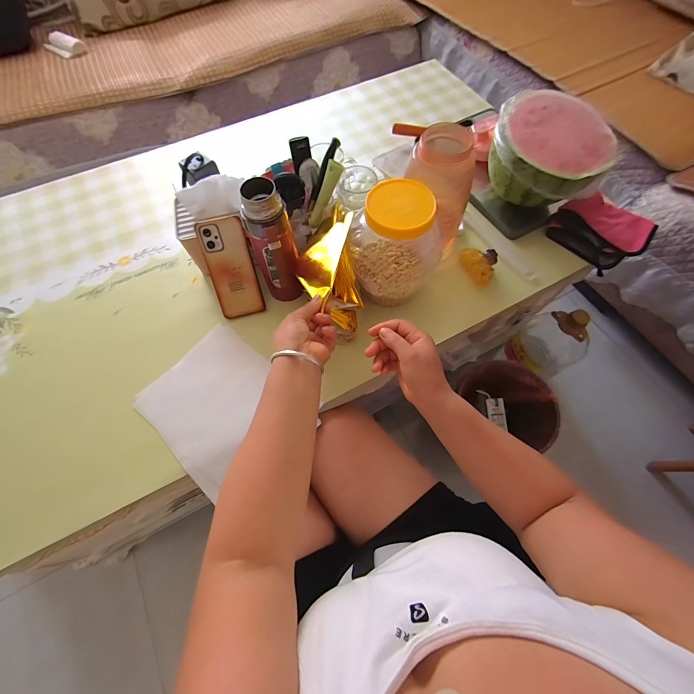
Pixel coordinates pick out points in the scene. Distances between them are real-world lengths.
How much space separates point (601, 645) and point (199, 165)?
764 millimetres

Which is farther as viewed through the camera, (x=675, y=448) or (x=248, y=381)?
(x=675, y=448)

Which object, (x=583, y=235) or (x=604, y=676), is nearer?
(x=604, y=676)

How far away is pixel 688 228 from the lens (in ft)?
2.47

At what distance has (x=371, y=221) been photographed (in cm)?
43.4

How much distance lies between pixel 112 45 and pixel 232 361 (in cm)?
139.3

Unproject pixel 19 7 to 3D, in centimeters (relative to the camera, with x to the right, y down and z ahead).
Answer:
(-110.4, -114.6, 107.3)

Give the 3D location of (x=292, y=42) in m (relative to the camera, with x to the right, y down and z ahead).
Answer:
(-0.189, -1.061, 1.110)

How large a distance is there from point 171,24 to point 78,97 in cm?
53.4

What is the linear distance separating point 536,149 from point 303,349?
0.53 meters

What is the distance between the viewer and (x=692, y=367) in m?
0.93

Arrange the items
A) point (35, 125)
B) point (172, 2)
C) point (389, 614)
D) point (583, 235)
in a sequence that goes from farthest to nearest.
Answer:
point (172, 2), point (35, 125), point (583, 235), point (389, 614)

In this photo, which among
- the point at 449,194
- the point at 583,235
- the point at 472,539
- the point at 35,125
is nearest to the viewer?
the point at 472,539

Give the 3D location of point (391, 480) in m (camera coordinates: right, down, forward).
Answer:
(0.069, 0.208, 0.497)

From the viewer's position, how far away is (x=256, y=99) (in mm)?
1165

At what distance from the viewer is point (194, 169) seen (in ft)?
1.86

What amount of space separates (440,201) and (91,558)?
41.76 inches

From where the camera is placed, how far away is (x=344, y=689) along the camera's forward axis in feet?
0.70

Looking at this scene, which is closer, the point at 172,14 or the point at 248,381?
the point at 248,381

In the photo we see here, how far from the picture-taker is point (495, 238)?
63.7 cm

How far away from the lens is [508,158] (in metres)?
0.55

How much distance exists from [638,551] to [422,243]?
48.2cm

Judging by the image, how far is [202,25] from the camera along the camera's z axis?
1.19m
